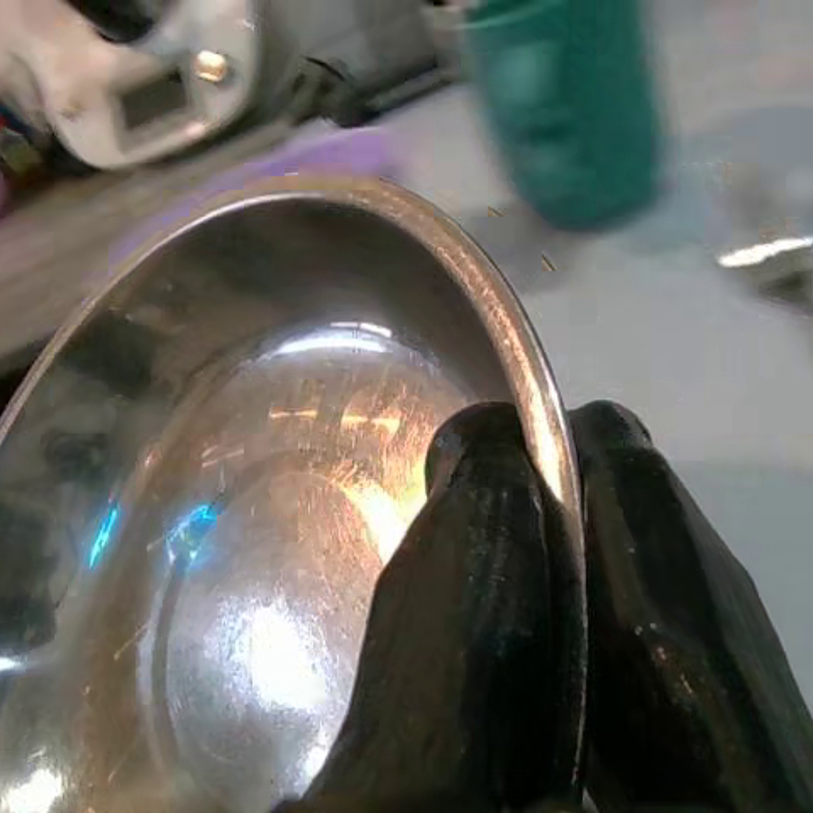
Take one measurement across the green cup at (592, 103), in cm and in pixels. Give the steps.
Physical span ≈ 6.0 cm
Endpoints: (489, 124), (652, 91)
Apparent span = sqrt((652 - 489)^2 + (124 - 91)^2) = 166 px
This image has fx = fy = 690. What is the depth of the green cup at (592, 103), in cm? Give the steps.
Depth = focal length * physical span / apparent span = 690 * 6.0 / 166 = 24.9 cm
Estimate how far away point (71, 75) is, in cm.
76.8
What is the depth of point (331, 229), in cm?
12.5
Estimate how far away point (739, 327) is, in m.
0.210
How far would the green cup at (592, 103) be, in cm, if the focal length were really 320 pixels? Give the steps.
Depth = focal length * physical span / apparent span = 320 * 6.0 / 166 = 11.6 cm
